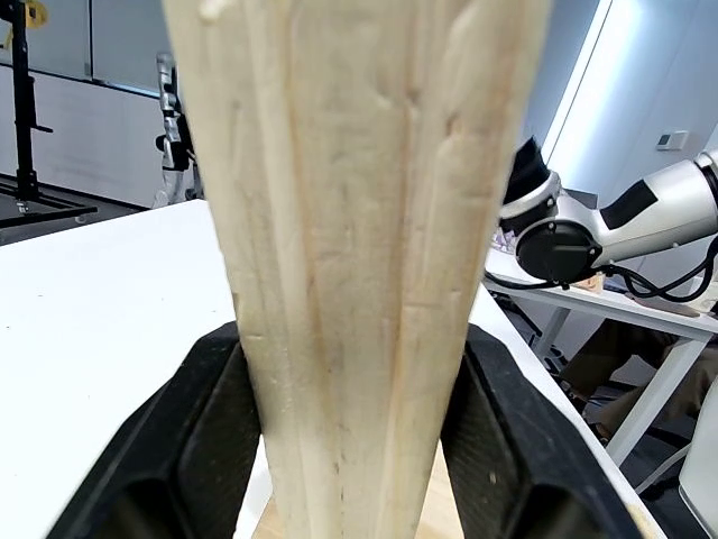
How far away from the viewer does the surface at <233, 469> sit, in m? Looks like 0.068 m.
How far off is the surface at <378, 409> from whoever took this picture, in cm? 6.7 cm, roughly.
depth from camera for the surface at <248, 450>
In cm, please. Looks like 7.4 cm.
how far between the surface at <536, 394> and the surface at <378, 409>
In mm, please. Around 29 mm, point to point.
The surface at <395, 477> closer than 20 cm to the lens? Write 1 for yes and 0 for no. 1
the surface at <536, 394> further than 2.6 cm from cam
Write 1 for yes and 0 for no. 1
